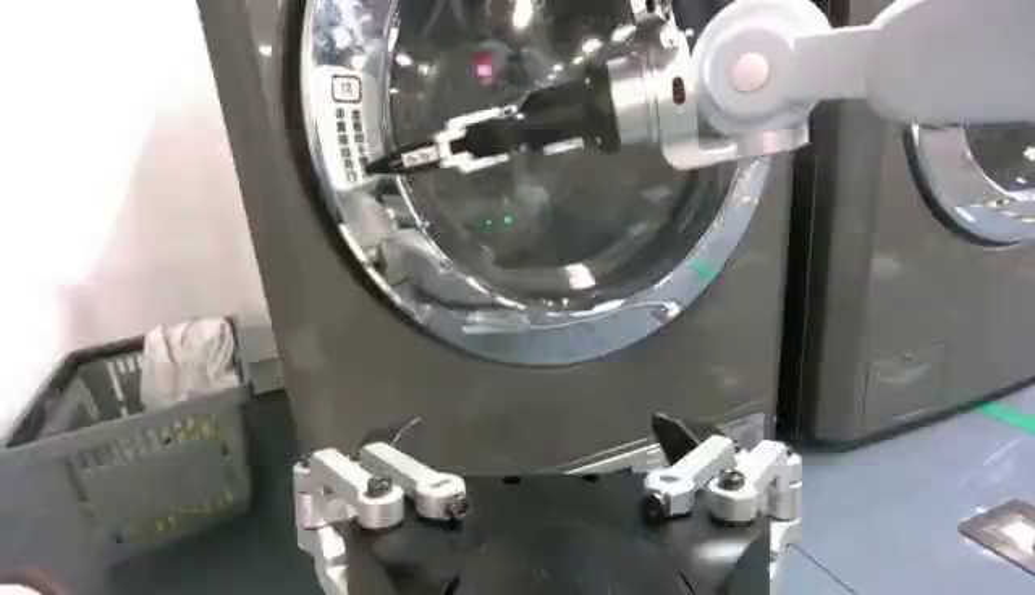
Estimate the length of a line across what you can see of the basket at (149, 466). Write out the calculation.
Physical size ~ 37.8 cm
Edge pixels: (44, 391), (238, 512)
Size in the image = sqrt((238 - 44)**2 + (512 - 391)**2) = 229 px
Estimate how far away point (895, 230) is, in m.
0.761
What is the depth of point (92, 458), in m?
0.738
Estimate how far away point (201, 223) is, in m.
1.261
